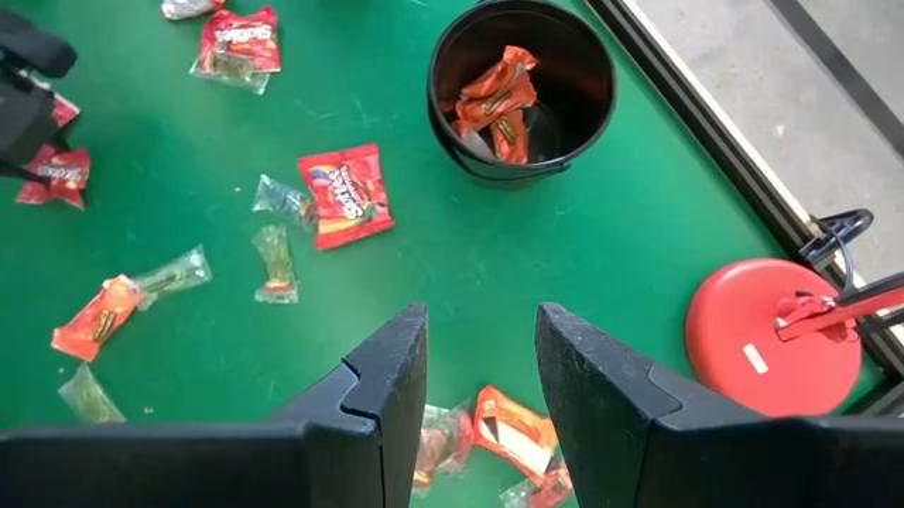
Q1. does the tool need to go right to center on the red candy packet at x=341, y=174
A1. no

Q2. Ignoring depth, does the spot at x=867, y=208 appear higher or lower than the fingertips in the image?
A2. higher

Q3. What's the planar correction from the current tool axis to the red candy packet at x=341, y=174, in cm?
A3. 11.6 left; 3.3 down

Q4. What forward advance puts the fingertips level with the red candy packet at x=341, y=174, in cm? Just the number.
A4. 35.2

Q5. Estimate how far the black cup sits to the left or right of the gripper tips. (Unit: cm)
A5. 10.0 right

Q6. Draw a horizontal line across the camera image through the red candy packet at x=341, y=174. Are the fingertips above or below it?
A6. below

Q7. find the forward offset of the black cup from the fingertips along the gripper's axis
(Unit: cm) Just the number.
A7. 34.2

